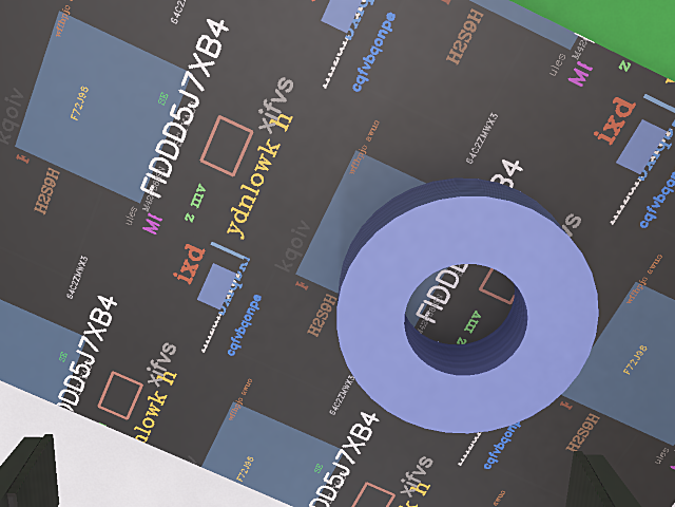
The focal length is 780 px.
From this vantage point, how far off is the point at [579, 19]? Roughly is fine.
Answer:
Approximately 0.21 m.
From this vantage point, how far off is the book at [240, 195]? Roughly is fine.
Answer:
Approximately 0.22 m.
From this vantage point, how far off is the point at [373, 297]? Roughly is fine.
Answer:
Approximately 0.20 m.
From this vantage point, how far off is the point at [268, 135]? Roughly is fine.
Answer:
Approximately 0.21 m.
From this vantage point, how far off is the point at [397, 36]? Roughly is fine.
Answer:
Approximately 0.20 m.
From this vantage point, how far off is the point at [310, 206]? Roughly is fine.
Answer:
Approximately 0.22 m.
